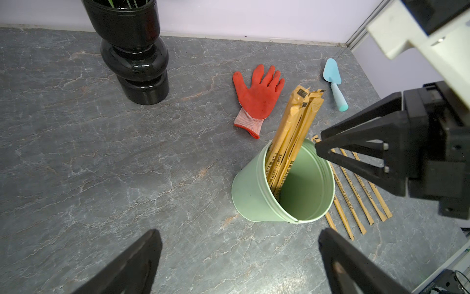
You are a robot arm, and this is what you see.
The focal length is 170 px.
> Suppose I mirror this picture across its vertical axis. Would the mint-green cup then appear on the right or left?
left
> If a torch held at the camera lights two identical objects, which ends up lit more weakly, the mint-green cup or the red glove?
the red glove
> If this picture were rotated 90 degrees clockwise, which of the red glove or the mint-green cup would be further left?
the mint-green cup
> If pixel rows were numbered from the bottom of the photo upward, which of the red glove or the mint-green cup would sit on a lower-numbered row?
the mint-green cup
> If this photo were printed on thin paper, held up to a light and viewed from the back, on which side would the mint-green cup be: left or right?
left
> In the camera's view, which way, right or left, should the red glove be pushed to move it away from the gripper?
right
